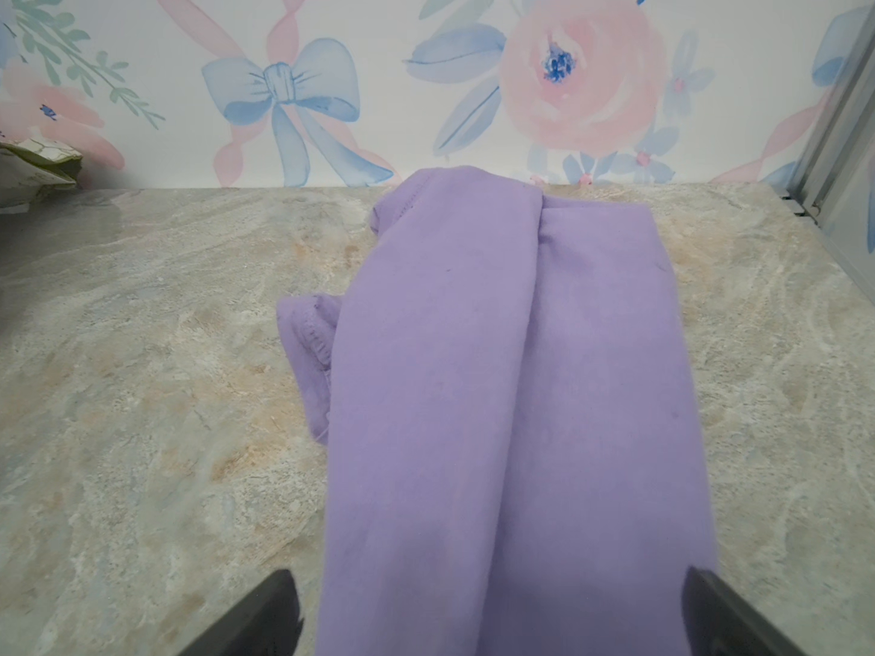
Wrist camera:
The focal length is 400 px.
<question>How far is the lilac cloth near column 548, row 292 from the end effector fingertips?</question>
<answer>The lilac cloth sits 14.5 cm from the gripper's fingertips.</answer>
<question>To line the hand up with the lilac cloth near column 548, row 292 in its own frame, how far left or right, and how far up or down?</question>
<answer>The sideways and vertical offset from the gripper's axis to the lilac cloth near column 548, row 292 is 3.1 cm to the right and 2.3 cm up.</answer>
